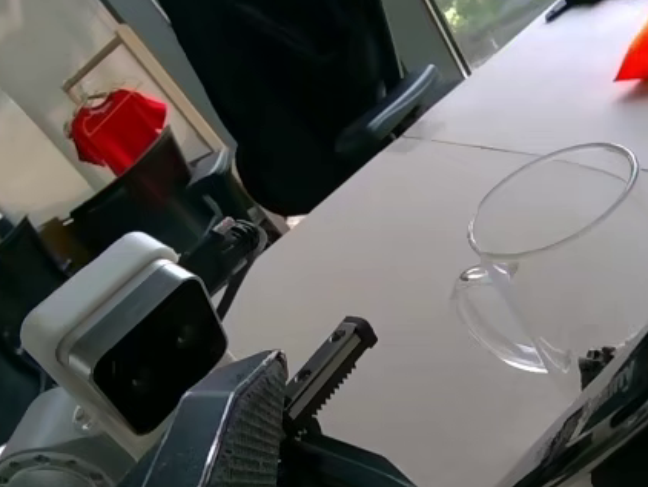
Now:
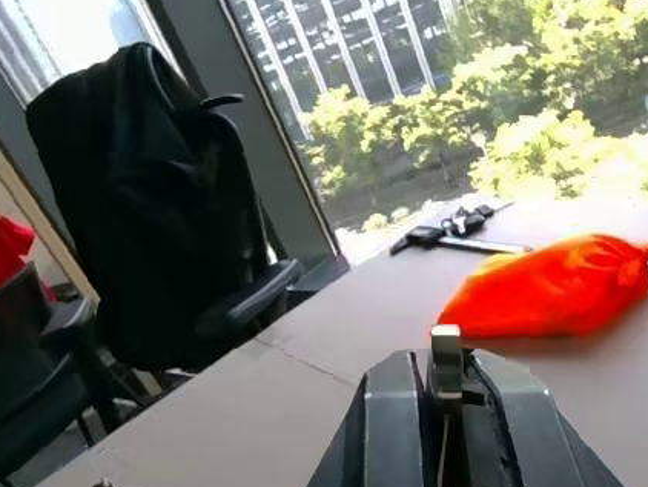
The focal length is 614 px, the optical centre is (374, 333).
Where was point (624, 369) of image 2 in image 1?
out of view
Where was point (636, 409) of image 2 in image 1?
out of view
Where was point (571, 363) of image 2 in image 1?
out of view
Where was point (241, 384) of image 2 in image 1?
[389, 189]
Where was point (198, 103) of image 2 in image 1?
out of view
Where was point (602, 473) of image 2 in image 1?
on the gripper
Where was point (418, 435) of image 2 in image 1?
on the gripper
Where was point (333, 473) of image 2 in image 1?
on the gripper
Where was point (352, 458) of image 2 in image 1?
on the gripper
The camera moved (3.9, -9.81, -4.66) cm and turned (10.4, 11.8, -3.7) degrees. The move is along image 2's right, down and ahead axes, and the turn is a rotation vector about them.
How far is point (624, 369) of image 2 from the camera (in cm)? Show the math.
Same point in image 1: out of view, so can't triangulate
Estimated depth ≈ 46.2 cm
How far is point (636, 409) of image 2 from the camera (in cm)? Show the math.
Same point in image 1: out of view, so can't triangulate
Estimated depth ≈ 42.4 cm
